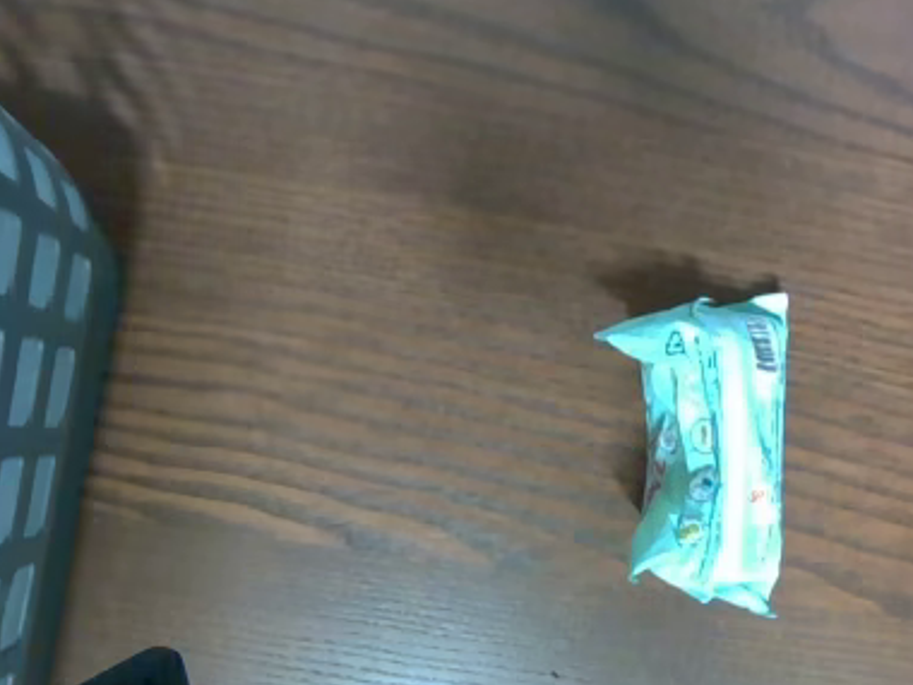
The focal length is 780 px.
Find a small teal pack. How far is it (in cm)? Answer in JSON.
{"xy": [707, 347], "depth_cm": 28.1}
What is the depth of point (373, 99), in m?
0.323
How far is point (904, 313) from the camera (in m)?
0.330
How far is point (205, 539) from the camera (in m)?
0.308
